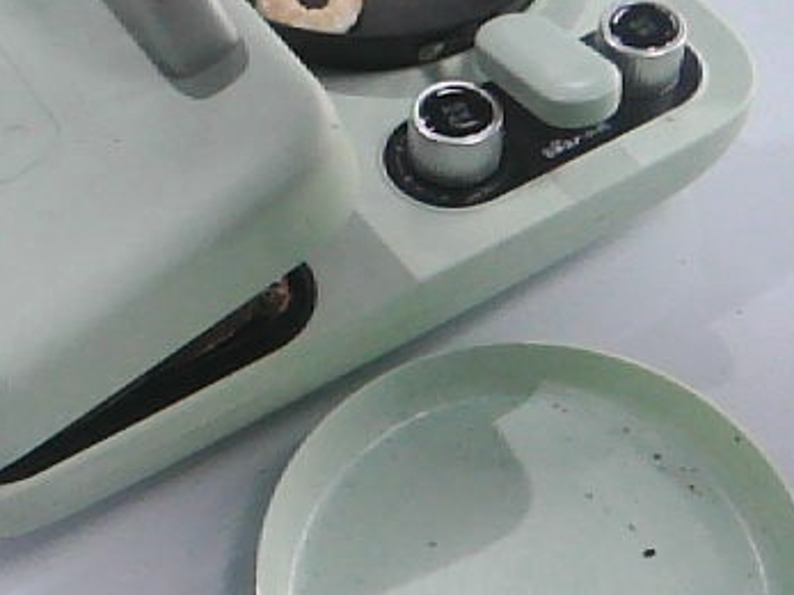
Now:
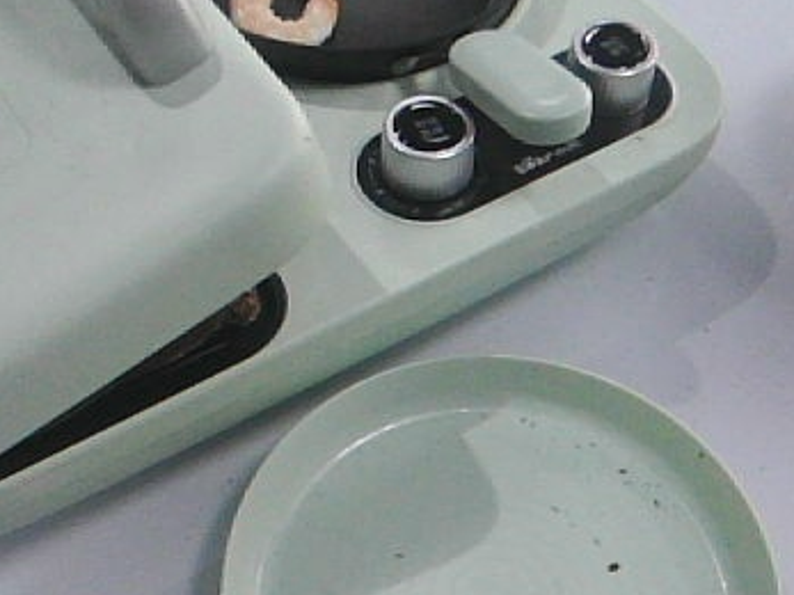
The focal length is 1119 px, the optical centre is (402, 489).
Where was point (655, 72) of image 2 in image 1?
[685, 51]
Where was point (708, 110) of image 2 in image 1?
[739, 90]
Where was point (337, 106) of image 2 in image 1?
[363, 93]
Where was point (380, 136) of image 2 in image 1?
[407, 123]
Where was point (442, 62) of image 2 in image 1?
[469, 47]
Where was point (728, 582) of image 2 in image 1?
[766, 567]
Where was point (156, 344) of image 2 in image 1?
[187, 336]
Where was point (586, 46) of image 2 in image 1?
[614, 27]
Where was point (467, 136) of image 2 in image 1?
[495, 120]
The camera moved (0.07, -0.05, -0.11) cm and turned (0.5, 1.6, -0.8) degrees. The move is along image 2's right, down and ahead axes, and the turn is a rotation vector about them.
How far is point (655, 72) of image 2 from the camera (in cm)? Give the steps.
Match in image 1: (685, 51)
Lens distortion: small
Corrected for the turn = (685, 51) rotated by (-0.5, -1.6, 0.8) degrees = (657, 69)
Shift in y = 69 - 72 = -3 px, too small to triangulate
Estimated depth ~ 44.1 cm
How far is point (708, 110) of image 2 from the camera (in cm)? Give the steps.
Match in image 1: (739, 90)
Lens distortion: small
Corrected for the turn = (739, 90) rotated by (-0.5, -1.6, 0.8) degrees = (710, 109)
Shift in x = 710 - 708 = 2 px, too small to triangulate
Estimated depth ~ 43.5 cm
